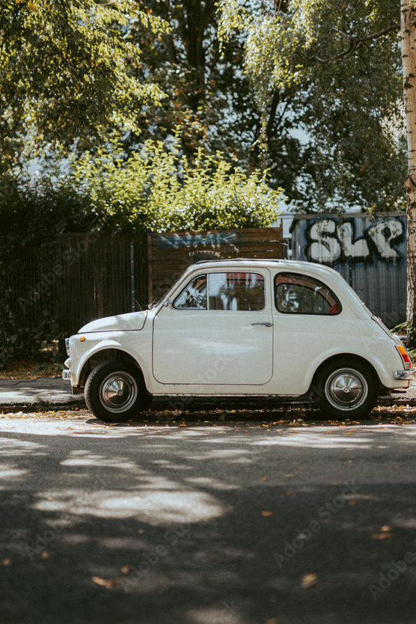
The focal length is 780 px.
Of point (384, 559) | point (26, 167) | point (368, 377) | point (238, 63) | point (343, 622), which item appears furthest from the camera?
point (238, 63)

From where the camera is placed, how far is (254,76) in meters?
16.9

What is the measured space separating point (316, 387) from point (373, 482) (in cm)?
318

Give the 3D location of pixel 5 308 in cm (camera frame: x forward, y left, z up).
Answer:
(1451, 377, 6)

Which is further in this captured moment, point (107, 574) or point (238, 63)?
point (238, 63)

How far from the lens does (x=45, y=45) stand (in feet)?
46.7

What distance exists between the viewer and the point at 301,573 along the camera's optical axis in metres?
4.05

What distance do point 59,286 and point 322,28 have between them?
24.6 feet

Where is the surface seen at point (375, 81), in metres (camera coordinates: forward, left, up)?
(17.63, -3.85, 5.29)

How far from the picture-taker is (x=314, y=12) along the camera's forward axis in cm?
1534

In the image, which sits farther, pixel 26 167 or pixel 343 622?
pixel 26 167

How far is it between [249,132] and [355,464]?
841 inches

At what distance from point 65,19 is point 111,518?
11.7 meters

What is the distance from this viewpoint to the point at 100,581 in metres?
3.98

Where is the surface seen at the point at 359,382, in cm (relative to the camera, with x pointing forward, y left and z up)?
(859, -168, -78)

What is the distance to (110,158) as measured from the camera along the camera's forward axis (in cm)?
1560

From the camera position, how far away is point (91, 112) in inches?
577

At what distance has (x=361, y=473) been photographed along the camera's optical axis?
5.74m

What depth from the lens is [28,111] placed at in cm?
1817

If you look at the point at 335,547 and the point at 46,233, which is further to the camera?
the point at 46,233

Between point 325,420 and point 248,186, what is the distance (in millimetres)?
6908

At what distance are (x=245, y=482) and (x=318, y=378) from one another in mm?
3260

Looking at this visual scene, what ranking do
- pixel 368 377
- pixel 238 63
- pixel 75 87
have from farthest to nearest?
pixel 238 63 > pixel 75 87 > pixel 368 377
